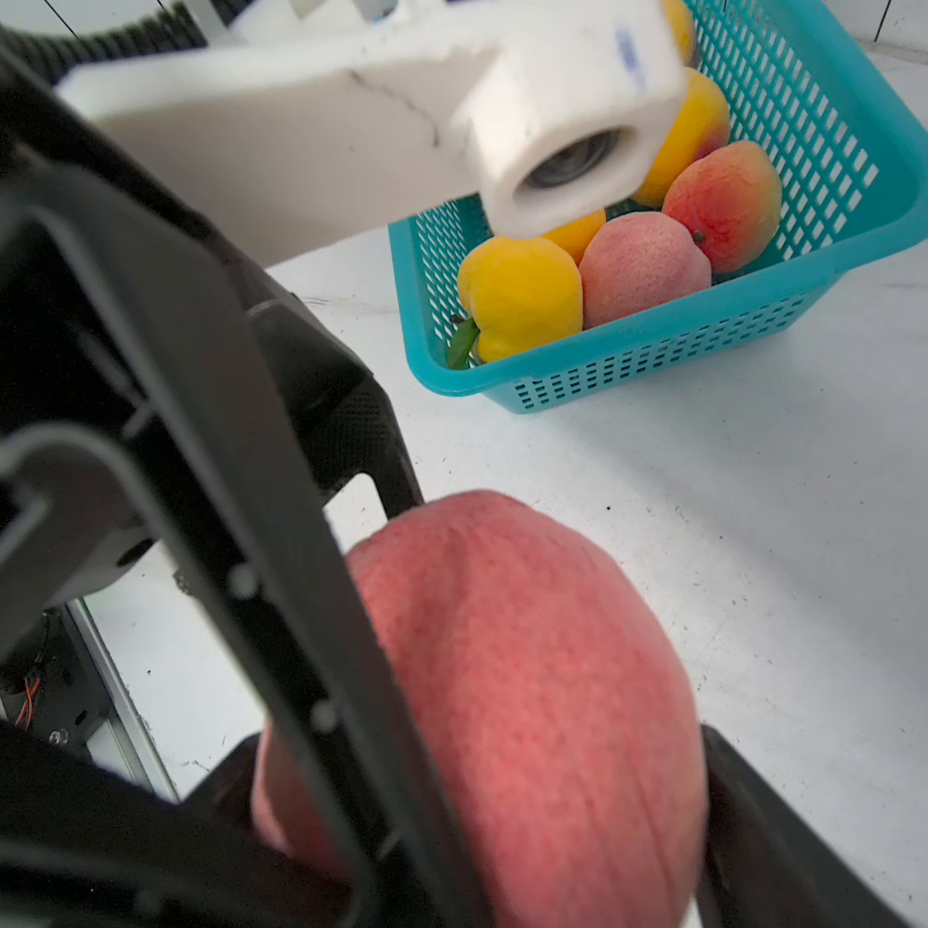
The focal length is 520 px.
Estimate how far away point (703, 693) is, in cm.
27.6
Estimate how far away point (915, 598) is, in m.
0.264
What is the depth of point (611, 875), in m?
0.063
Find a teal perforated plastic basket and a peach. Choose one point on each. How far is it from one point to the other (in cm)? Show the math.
Teal perforated plastic basket: at (858, 159), depth ≈ 26.3 cm
Peach: at (724, 198), depth ≈ 29.9 cm
Difference in the image plane ≈ 5.1 cm
Depth difference = 29.9 − 26.3 = 3.6 cm
Distance = √(difference in the image plane² + depth difference²) = √(5.1² + 3.6²) = 6.2 cm
